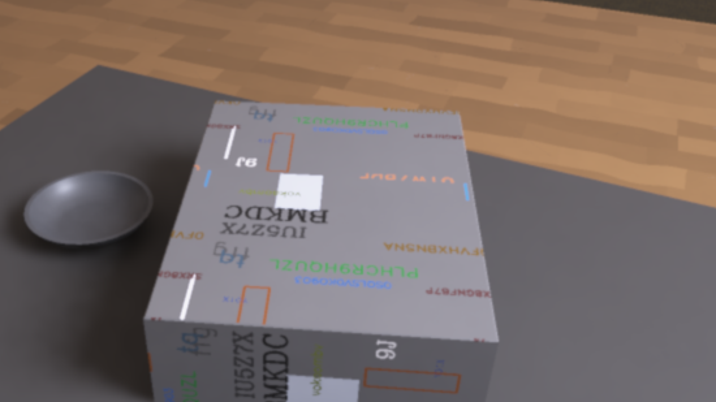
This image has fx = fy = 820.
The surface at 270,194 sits 47.5 centimetres from the camera.
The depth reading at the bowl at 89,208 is 55.1 centimetres.
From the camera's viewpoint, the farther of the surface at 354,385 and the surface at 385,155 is the surface at 385,155.
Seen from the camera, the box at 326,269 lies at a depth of 42.1 centimetres.
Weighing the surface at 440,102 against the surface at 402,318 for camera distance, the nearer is the surface at 402,318.
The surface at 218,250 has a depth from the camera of 42.9 centimetres.
